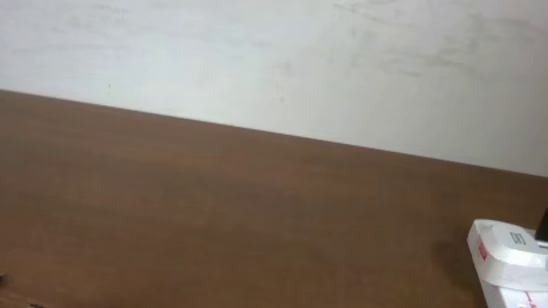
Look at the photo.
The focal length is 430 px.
What's the z-distance of the spot at (x=364, y=175) from the camera? [metres] Number only.
0.545
Does the spot at (x=383, y=172) lie farther from the camera than the spot at (x=4, y=28)? Return a boolean.
false
What is the Euclidean distance between the spot at (x=383, y=172) and the spot at (x=267, y=32)? [metres] Number only.
0.238
